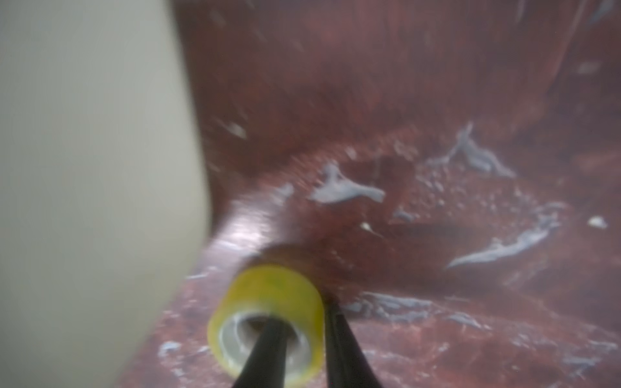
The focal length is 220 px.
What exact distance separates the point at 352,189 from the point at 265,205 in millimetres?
33

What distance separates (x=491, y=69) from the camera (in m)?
0.062

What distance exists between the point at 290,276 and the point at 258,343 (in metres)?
0.025

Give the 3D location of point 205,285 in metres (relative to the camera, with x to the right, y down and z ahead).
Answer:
(-0.046, 0.041, 0.101)

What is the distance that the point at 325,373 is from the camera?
0.359 ft

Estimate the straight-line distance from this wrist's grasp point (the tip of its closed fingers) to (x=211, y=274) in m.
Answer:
0.046

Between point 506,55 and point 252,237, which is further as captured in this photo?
point 252,237

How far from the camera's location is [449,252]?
0.082 metres

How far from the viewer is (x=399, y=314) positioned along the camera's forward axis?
9.3 cm

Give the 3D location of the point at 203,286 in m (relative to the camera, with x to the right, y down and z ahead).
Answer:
(-0.047, 0.041, 0.101)

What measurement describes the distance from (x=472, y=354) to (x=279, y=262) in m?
0.094

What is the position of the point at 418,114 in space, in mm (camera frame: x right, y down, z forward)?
(35, -22, 68)

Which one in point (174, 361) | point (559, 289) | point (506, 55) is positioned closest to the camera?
point (506, 55)

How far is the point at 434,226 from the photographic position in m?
0.079

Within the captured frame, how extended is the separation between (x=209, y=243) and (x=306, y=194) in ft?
0.156

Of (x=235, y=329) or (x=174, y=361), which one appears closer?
(x=235, y=329)

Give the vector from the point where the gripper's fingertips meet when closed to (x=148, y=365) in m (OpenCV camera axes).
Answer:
(-0.092, 0.044, 0.031)

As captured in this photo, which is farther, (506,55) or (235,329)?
(235,329)

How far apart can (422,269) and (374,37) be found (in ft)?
0.256

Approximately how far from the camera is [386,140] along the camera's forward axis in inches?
2.80

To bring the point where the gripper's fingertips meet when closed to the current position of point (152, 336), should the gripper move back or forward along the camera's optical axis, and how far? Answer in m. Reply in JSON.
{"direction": "forward", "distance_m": 0.022}

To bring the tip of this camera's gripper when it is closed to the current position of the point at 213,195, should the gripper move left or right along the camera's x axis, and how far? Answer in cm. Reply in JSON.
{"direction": "left", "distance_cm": 3.7}

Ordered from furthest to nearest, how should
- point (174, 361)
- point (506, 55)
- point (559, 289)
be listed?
point (174, 361) → point (559, 289) → point (506, 55)

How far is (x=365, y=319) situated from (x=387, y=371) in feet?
0.105

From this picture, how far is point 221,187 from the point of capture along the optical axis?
83 mm

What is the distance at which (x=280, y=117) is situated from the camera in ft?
0.238

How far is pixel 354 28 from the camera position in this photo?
0.063 meters
